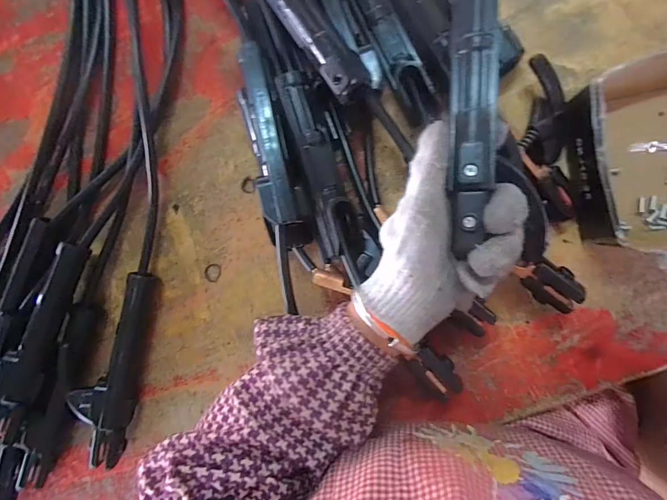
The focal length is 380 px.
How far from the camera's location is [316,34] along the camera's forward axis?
1.022 ft

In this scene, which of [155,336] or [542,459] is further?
[155,336]

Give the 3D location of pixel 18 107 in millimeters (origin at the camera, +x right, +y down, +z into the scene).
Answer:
(-341, -155, 421)

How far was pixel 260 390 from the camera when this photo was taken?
28.0cm

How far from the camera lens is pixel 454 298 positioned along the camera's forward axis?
26.3cm

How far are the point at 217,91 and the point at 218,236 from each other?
14.7 centimetres

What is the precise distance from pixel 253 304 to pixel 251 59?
223 mm

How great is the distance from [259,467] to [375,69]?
0.33 metres

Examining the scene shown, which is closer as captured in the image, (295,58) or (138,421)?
(295,58)

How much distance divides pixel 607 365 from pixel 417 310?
196 mm

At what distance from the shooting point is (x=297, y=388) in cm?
25.5

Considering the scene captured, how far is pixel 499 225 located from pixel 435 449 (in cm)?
15.2

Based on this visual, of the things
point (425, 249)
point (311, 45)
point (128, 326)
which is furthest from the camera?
point (128, 326)

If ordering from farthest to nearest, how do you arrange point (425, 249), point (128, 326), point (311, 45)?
point (128, 326) → point (311, 45) → point (425, 249)

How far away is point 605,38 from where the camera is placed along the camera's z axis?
12.52 inches

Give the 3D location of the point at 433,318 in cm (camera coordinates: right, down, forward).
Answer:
(6.9, 4.7, 25.5)

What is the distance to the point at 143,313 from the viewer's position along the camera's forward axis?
0.38m

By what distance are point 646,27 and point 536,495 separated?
1.235 ft

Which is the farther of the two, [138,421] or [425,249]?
[138,421]

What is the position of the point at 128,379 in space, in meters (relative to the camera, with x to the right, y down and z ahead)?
(-0.204, 0.129, 0.380)

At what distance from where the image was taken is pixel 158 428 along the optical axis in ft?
1.29

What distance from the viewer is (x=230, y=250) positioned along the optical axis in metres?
0.38

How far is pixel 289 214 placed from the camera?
12.20 inches
